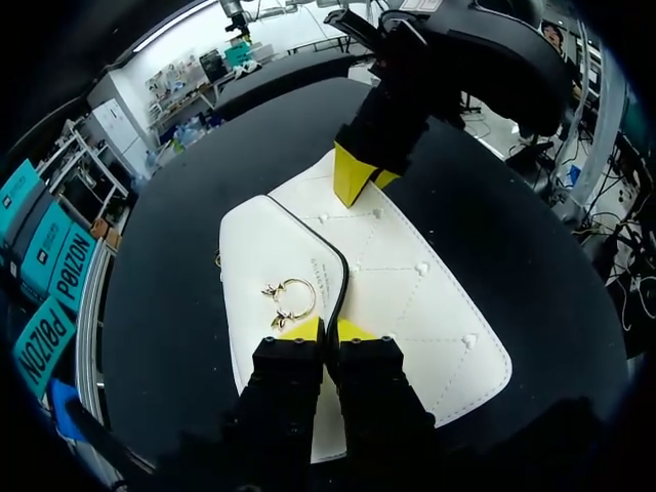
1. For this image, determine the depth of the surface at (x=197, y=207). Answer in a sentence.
It's about 29.3 cm away.
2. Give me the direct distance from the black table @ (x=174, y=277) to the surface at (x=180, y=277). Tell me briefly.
Straight line: 1.4 cm.
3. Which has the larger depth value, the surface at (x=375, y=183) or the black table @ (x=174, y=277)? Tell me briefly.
Looks like the black table @ (x=174, y=277).
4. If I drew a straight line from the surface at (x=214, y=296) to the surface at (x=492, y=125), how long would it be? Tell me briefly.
About 251.1 cm.
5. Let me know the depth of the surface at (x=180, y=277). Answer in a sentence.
The surface at (x=180, y=277) sits about 22.1 cm away.
